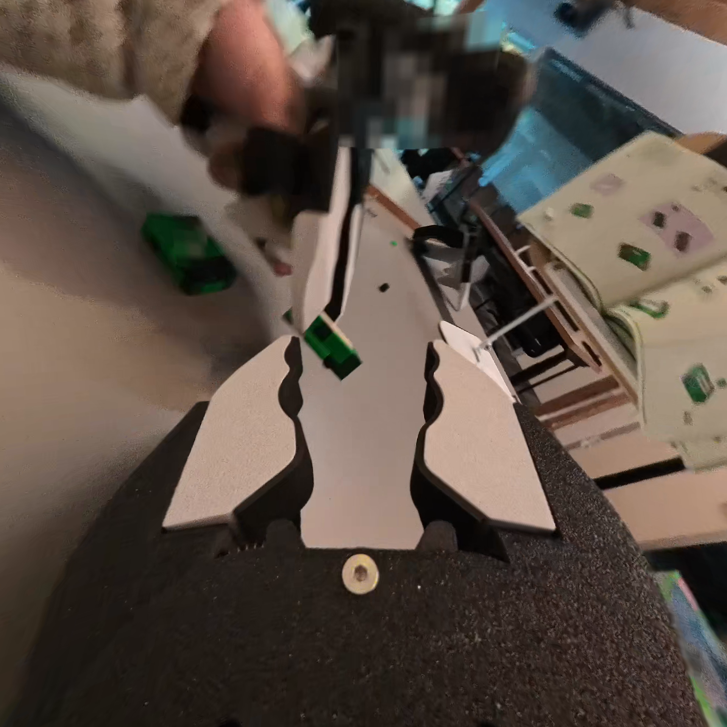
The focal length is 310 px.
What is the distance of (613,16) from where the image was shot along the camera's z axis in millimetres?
3689

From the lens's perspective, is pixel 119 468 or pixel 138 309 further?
pixel 138 309

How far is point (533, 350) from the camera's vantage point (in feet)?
7.77

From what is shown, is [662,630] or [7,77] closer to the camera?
[662,630]

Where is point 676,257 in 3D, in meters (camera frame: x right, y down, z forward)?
(0.346, -0.117, 0.337)

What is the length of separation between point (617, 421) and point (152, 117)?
12.802 feet

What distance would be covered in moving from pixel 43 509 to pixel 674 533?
401.3cm

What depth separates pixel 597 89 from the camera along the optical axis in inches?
148.42

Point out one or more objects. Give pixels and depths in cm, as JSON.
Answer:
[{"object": "open instruction booklet", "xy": [630, 254], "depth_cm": 35.3}]

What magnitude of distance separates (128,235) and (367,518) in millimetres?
228

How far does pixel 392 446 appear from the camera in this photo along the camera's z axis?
0.25 metres

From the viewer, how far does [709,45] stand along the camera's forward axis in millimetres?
3006

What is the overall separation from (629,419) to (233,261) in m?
3.84

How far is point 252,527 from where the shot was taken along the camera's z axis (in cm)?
6.4

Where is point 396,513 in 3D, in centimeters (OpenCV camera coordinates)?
(2.3, 10.6, 21.5)

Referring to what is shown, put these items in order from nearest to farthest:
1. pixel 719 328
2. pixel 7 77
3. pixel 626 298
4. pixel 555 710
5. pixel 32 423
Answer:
pixel 555 710, pixel 32 423, pixel 7 77, pixel 719 328, pixel 626 298

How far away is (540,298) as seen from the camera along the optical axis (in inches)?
61.39

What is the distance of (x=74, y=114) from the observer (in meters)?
0.20
